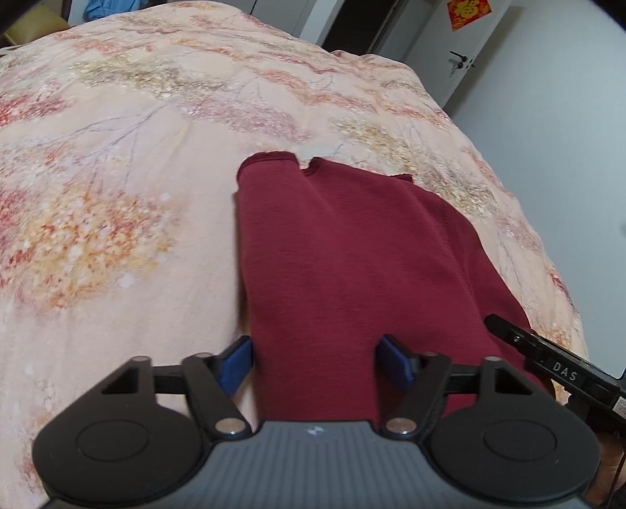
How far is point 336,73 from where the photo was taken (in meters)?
0.705

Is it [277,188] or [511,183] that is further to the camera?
[511,183]

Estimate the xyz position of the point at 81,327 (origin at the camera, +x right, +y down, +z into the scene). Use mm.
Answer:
(-137, 33, 126)

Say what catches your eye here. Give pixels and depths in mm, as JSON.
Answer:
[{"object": "floral bedspread", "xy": [117, 176], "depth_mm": 199}, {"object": "red garment", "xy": [352, 255], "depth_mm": 176}]

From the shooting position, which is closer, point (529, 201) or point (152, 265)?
point (152, 265)

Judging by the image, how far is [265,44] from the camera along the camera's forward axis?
75.0cm

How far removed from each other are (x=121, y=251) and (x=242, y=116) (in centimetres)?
25.5

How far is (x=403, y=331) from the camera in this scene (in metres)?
0.150

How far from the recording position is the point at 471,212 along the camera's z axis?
42.0 centimetres

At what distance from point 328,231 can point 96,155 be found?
23.3 centimetres

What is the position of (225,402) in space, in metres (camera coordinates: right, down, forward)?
(-0.024, 0.035, 0.069)

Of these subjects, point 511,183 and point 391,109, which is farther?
point 511,183

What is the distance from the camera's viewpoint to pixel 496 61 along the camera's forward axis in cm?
153.9

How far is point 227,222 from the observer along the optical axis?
217 mm

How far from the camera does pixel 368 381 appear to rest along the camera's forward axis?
12.7cm

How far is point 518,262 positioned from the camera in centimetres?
38.6

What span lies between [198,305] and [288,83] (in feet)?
1.666

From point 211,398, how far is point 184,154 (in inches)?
9.95
